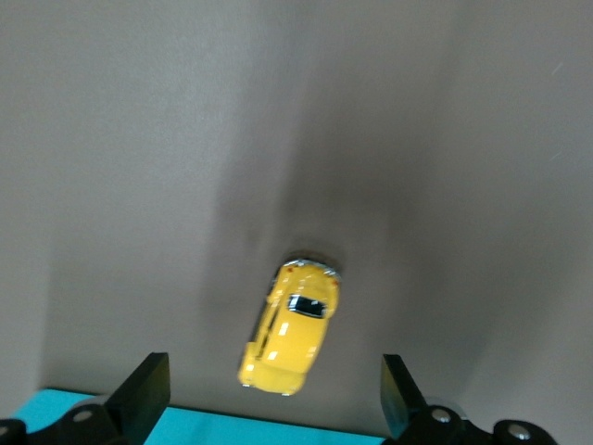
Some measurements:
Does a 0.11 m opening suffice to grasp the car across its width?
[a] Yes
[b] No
a
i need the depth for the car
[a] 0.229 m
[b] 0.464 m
a
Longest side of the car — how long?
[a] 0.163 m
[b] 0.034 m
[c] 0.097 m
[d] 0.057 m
c
